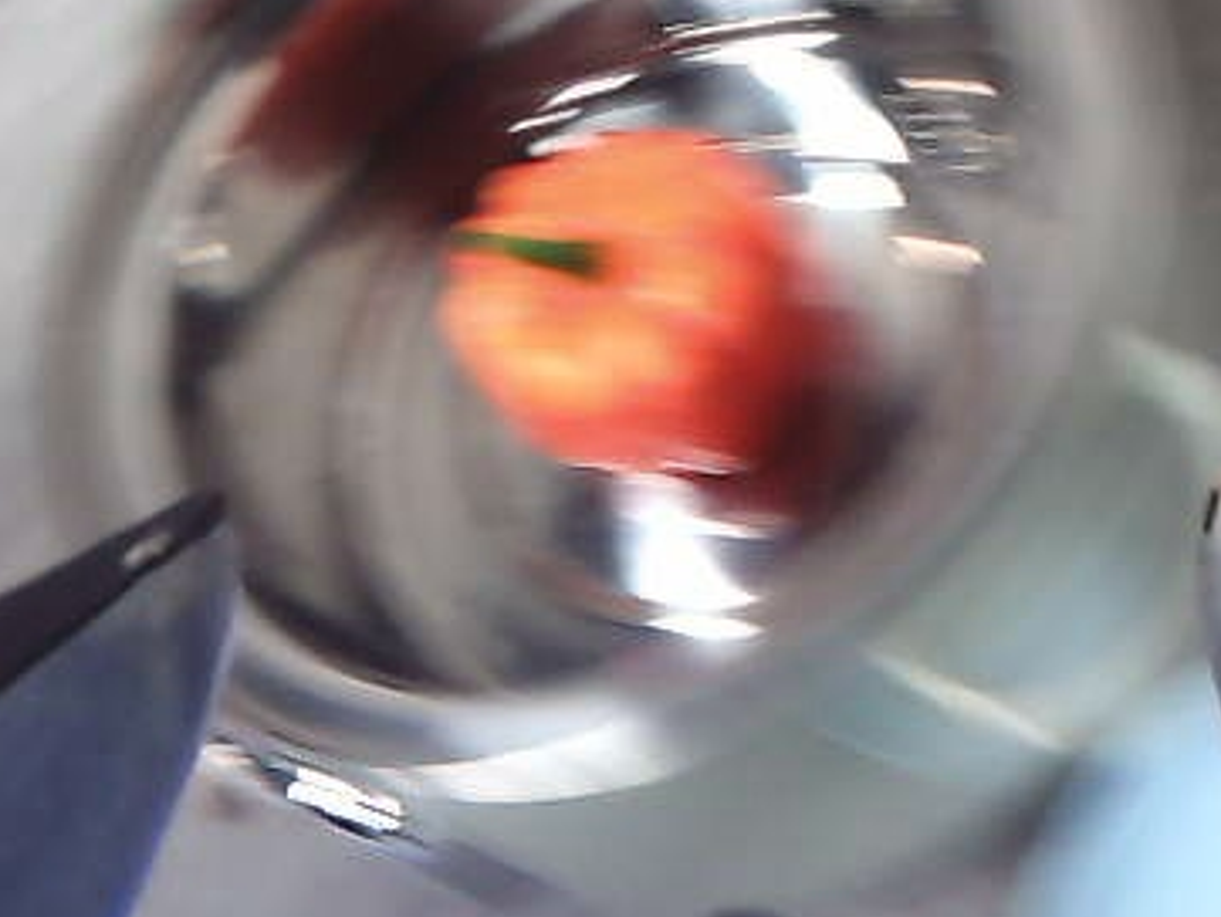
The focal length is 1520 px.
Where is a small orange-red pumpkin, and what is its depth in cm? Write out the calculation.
Position in the image: (630, 292)
Edge pixels: (474, 209), (810, 399)
Apparent size = √((810 − 474)² + (399 − 209)²) = 386 px
True size ≈ 8.4 cm
Depth = focal length × true size / apparent size = 1520 × 8.4 / 386 = 33.1 cm
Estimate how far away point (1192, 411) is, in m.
0.255
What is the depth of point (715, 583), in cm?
33.1
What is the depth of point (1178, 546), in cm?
26.5
